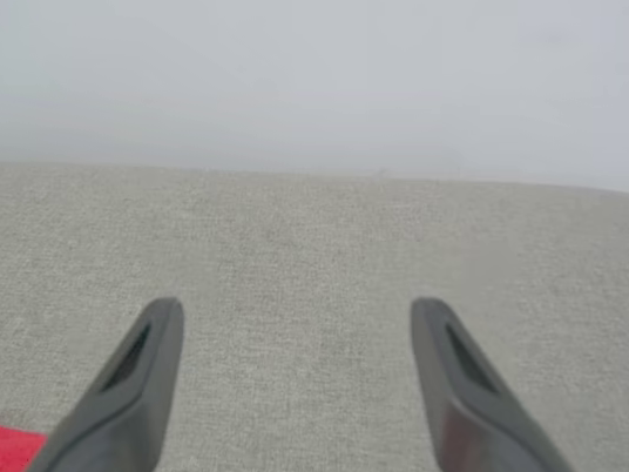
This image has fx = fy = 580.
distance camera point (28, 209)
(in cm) 42
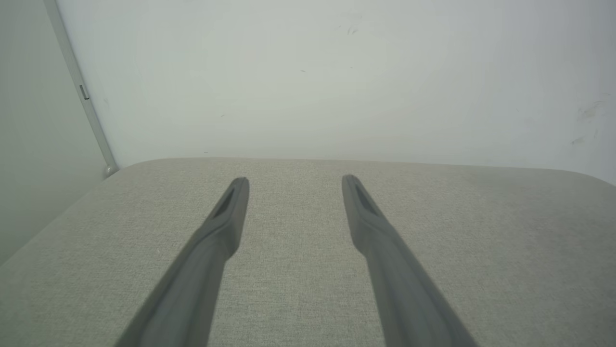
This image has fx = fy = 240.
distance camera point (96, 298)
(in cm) 23
